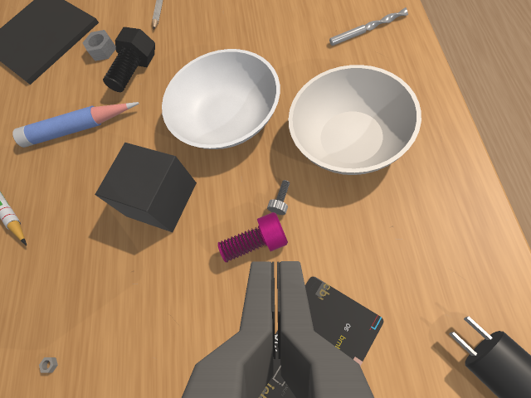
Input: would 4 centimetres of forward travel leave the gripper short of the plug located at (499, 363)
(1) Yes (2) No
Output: 2
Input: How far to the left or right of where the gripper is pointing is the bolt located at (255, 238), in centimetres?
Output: left: 1.2 centimetres
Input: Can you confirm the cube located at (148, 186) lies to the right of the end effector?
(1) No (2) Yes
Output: 1
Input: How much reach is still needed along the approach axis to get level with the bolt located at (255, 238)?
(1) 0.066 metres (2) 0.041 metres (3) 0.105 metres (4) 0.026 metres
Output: 3
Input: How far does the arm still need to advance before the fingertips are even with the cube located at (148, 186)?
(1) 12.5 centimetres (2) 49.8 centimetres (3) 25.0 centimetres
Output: 1
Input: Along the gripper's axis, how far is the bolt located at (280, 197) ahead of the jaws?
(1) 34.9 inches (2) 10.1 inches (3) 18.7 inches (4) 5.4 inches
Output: 4
